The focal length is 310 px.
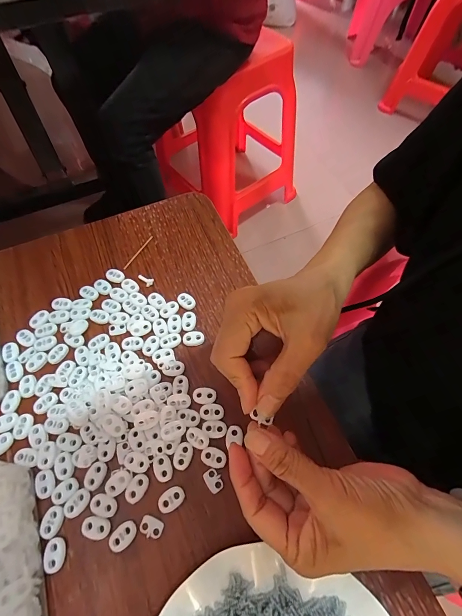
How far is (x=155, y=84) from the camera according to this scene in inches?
24.06

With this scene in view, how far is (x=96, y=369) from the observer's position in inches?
12.34

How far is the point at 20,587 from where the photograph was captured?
0.729 ft

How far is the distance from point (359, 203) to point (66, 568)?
17.38 inches

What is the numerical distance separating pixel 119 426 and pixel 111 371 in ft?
0.178

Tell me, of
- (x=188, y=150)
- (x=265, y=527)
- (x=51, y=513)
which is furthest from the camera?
(x=188, y=150)

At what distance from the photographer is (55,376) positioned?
31.0 cm

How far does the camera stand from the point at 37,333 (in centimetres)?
33.4

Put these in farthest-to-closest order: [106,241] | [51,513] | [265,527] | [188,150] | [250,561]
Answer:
[188,150], [106,241], [51,513], [250,561], [265,527]

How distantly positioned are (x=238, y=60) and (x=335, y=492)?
0.837 m

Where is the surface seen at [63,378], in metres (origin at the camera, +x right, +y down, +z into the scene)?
(-0.167, 0.070, 0.311)

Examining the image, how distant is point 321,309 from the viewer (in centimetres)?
21.7

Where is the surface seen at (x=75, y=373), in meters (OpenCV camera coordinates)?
(-0.158, 0.066, 0.314)

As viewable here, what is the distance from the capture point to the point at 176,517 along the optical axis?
0.259 metres

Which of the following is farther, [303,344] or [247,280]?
[247,280]

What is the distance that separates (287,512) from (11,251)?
42.1cm

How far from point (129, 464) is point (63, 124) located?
43.68 inches

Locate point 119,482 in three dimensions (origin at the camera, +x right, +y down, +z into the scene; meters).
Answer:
(-0.096, 0.150, 0.267)

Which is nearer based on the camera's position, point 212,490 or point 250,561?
point 250,561

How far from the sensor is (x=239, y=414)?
0.969 ft

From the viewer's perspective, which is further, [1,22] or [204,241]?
[204,241]

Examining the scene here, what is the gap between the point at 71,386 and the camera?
12.10 inches

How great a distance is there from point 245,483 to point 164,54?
685 millimetres
